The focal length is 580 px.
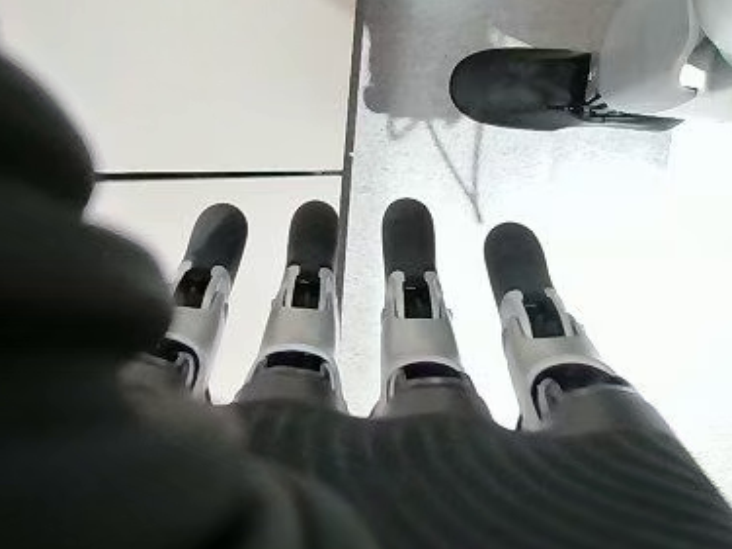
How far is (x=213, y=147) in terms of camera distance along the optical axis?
0.27 metres

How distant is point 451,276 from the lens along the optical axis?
1.683 feet

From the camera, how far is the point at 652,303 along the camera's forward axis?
491mm

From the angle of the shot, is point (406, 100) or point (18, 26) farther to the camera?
point (406, 100)

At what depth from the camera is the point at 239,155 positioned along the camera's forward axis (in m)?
0.29

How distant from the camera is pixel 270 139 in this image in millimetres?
324

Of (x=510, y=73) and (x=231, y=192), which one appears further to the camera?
(x=510, y=73)

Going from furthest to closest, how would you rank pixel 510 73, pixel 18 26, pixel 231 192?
pixel 510 73 > pixel 231 192 > pixel 18 26

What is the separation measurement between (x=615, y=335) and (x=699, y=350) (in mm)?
61

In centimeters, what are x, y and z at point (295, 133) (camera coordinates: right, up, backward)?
(-4.5, 8.9, -35.7)

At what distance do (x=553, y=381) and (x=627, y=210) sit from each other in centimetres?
43.9

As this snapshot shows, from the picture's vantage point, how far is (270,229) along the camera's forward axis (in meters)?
0.34

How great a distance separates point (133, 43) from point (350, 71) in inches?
9.70

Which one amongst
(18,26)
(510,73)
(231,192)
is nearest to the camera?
(18,26)

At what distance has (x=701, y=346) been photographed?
488mm

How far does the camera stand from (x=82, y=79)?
18.6 centimetres

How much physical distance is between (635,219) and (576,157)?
0.07 m

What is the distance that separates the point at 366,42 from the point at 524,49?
132 mm

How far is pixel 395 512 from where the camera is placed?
6.1 centimetres

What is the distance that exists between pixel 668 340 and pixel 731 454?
0.10 meters

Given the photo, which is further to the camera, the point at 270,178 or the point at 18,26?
the point at 270,178

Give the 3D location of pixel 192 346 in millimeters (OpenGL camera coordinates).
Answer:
(-28, -11, -90)

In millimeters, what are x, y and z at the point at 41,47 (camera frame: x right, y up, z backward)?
(-101, 71, -167)
